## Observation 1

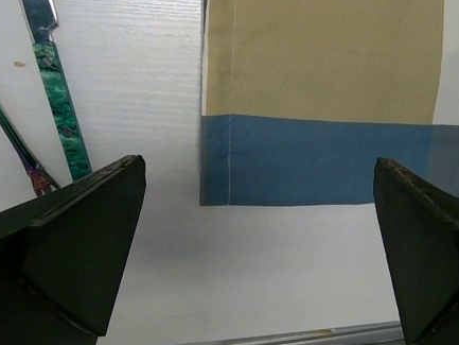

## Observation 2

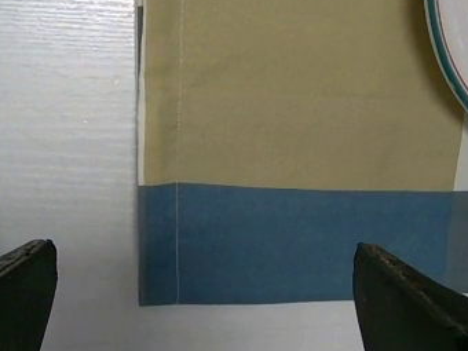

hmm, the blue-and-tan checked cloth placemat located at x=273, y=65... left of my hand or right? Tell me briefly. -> The blue-and-tan checked cloth placemat located at x=273, y=65? right.
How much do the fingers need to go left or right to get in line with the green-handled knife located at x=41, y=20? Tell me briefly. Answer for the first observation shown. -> Just about 139 mm left.
